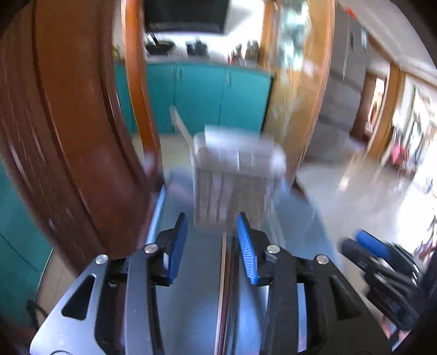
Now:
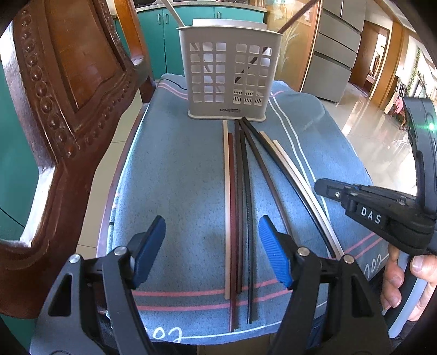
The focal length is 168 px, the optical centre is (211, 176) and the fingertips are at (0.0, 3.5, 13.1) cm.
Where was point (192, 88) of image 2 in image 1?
[199, 208]
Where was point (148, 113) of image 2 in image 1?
[159, 220]
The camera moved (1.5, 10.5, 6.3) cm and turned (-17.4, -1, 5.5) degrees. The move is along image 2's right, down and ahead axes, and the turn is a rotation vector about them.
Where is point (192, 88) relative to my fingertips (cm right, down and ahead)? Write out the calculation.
Match in image 1: (199, 208)
Lens distortion: too large to triangulate
Estimated depth ≈ 23.3 cm
Right of the camera ≈ -3.0 cm
Down from the camera ≈ -13.6 cm
Offset = (right, down, depth) − fingertips = (-3.0, -13.6, 23.3) − (0.0, 3.5, 13.1) = (-3.0, -17.1, 10.2) cm
Between the fingers? no
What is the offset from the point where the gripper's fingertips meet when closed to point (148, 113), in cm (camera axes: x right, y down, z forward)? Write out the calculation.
Match in image 1: (159, 220)
Lens distortion: too large to triangulate
Estimated depth ≈ 23.6 cm
Right of the camera ≈ -9.9 cm
Down from the camera ≈ -9.8 cm
Offset = (right, down, depth) − fingertips = (-9.9, -9.8, 23.6) − (0.0, 3.5, 13.1) = (-9.9, -13.3, 10.5) cm
Between the fingers? no
